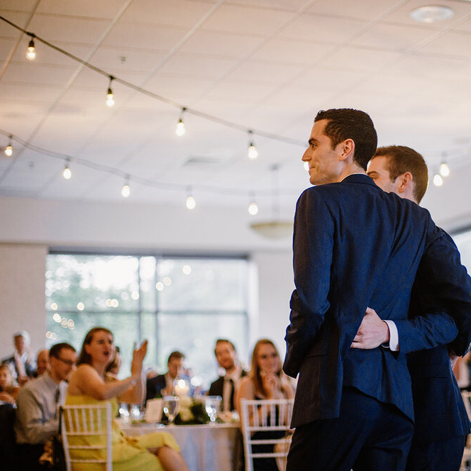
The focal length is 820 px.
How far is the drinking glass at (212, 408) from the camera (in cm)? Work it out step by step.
Opposite edges: (212, 395), (212, 423)
True size ≈ 19.0 cm
Size in pixels = 423 - 395 = 28 px
Depth = focal length * true size / size in pixels = 820 * 19.0 / 28 = 556.4 cm
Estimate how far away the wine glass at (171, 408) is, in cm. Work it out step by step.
Opposite edges: (171, 395), (170, 424)
True size ≈ 19.7 cm
Size in pixels = sqrt((171 - 170)^2 + (424 - 395)^2) = 29 px
Depth = focal length * true size / size in pixels = 820 * 19.7 / 29 = 557.0 cm
